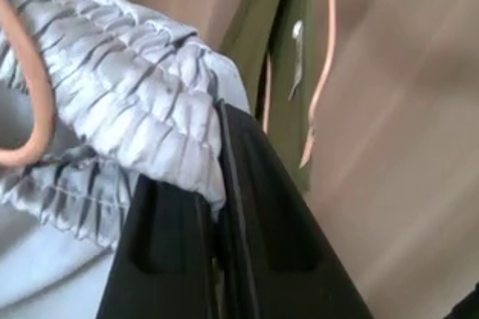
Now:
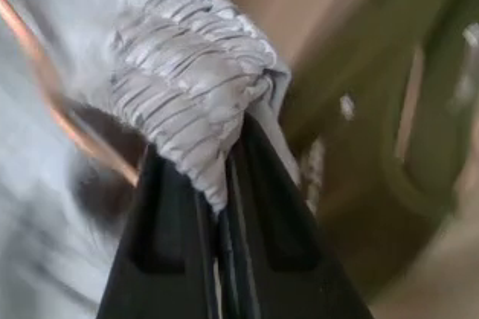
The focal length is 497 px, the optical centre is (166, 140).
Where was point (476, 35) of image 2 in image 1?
[298, 29]
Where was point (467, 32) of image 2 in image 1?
[294, 30]
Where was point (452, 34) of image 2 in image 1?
[285, 40]
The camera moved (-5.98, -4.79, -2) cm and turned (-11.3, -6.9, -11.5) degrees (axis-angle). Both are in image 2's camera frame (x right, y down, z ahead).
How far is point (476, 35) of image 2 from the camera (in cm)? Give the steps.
In image 1: (298, 29)
Lens distortion: too large to triangulate
Depth ~ 35.4 cm
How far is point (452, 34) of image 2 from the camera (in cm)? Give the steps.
In image 1: (285, 40)
Lens distortion: small
With the camera's turn undone = (285, 40) rotated by (11.3, 6.9, 11.5) degrees = (390, -38)
Shift in y = -38 - 34 = -72 px
Pixels from centre = -38 - 140 = -178 px
Depth = (focal length * move down - pixels from centre * move ahead) / shift = (497 * (-4.79) - (-178) * (-2)) / (-72) = (-2380.63 - 356) / (-72) = -2736.63 / (-72) = 38.0 cm
